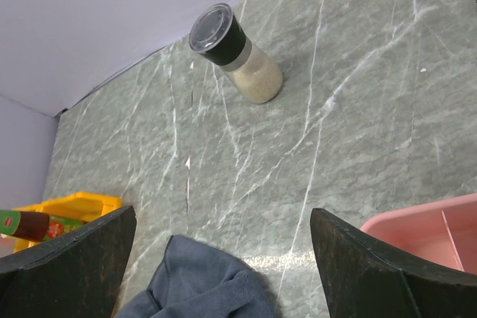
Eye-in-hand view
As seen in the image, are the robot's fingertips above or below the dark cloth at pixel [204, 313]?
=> above
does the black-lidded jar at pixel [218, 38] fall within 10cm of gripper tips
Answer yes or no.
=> no
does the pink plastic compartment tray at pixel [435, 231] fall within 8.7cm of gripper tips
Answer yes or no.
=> no
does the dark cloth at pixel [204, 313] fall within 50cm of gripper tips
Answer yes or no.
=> yes
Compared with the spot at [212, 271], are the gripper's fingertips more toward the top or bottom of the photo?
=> top
